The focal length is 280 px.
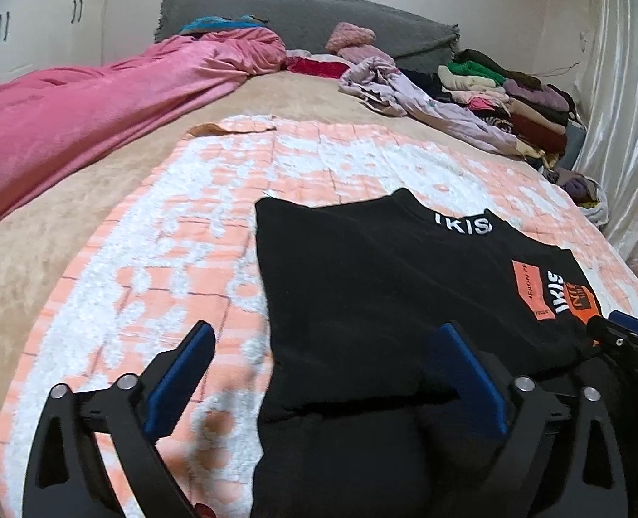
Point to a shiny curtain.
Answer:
[633,95]

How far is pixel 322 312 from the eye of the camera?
165 mm

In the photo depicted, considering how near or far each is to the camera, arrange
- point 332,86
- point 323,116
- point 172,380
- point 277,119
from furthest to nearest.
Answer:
point 332,86 > point 323,116 > point 277,119 > point 172,380

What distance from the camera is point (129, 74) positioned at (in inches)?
15.11

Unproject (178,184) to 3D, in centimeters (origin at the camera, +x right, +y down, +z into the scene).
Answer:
(-15.7, -8.1, 27.6)

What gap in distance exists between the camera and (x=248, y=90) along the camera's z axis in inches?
29.97

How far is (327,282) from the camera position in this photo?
17.9 cm

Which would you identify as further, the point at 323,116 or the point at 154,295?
the point at 323,116

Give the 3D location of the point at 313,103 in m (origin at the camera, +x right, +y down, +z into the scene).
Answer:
(-0.018, -0.428, 0.686)

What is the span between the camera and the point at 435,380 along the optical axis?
0.431 ft

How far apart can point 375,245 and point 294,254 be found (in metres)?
0.059

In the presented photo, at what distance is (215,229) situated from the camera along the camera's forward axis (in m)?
0.226

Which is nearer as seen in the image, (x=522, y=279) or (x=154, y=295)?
(x=154, y=295)

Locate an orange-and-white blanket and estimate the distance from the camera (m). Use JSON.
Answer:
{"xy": [180, 241], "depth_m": 0.209}

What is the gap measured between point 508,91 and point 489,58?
0.245 meters

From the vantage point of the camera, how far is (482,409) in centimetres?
6.4

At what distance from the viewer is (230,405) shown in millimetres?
127

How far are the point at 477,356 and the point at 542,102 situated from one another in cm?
201.7

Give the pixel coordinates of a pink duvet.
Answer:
(53,127)

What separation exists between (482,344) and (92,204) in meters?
0.387
